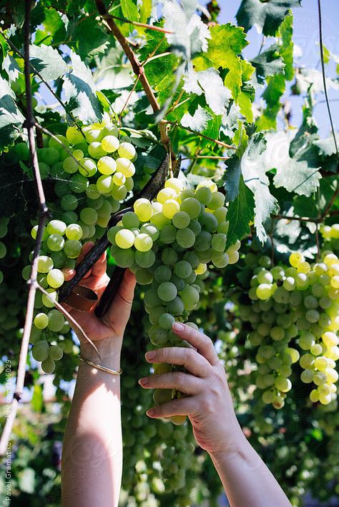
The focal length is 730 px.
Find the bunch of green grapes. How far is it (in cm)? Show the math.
Location: (75, 216)
Opposite edges: (36, 359), (105, 115)
Span in pixels = sqrt((105 - 36)**2 + (359 - 115)**2) = 254 px
True span ~ 24.1 cm
Depth = focal length * true span / span in pixels = 730 * 24.1 / 254 = 69.3 cm
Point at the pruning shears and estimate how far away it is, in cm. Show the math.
Location: (101, 245)
Opposite edges: (74, 308), (167, 155)
Span in pixels = sqrt((167 - 74)**2 + (308 - 155)**2) = 179 px
True span ~ 17.1 cm
Depth = focal length * true span / span in pixels = 730 * 17.1 / 179 = 69.7 cm
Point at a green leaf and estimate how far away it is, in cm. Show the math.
Location: (258, 182)
Opposite edges: (252, 136), (264, 242)
Span in pixels = sqrt((264 - 252)**2 + (242 - 136)**2) = 107 px
True span ~ 10.4 cm
Depth = focal length * true span / span in pixels = 730 * 10.4 / 107 = 71.0 cm
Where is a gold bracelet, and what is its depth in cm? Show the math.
Location: (100, 366)
Opposite edges: (77, 356), (120, 374)
Span in pixels = sqrt((120 - 77)**2 + (374 - 356)**2) = 47 px
True span ~ 5.1 cm
Depth = focal length * true span / span in pixels = 730 * 5.1 / 47 = 79.2 cm
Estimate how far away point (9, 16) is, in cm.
76.8
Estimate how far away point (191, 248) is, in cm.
67.7
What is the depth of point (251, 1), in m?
0.863
